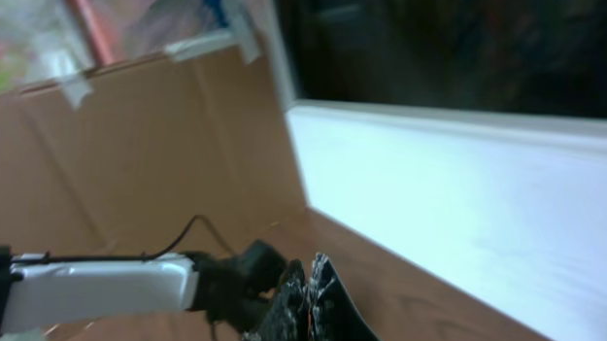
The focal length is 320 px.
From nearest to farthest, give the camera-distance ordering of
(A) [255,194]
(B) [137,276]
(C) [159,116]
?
1. (B) [137,276]
2. (C) [159,116]
3. (A) [255,194]

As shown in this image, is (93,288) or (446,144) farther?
(446,144)

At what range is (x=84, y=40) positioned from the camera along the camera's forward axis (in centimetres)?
71.2

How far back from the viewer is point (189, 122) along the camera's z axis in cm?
86.6

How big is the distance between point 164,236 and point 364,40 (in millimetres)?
754

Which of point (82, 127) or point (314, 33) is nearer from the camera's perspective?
point (82, 127)

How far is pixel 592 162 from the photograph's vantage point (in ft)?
1.309

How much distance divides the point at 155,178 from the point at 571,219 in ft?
2.885

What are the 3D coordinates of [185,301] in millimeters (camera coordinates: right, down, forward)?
(-140, 157, 374)

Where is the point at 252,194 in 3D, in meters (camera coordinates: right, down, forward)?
(-0.163, 0.078, 1.018)

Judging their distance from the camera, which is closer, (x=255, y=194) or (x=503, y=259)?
(x=503, y=259)

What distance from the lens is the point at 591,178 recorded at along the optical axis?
406mm

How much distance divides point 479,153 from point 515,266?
0.211 m

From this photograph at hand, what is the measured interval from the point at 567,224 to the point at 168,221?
0.886 metres

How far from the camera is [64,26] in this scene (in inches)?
27.12

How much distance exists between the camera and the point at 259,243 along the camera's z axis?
49.9 centimetres

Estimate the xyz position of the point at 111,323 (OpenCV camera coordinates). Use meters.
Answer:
(-0.509, 0.406, 0.822)

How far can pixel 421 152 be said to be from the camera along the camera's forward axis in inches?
24.57

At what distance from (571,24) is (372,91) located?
40.3cm

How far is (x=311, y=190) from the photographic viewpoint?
108.5 cm

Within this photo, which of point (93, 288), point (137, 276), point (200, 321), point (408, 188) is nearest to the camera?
point (93, 288)

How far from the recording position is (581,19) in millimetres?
447

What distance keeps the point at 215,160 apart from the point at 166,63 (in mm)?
290
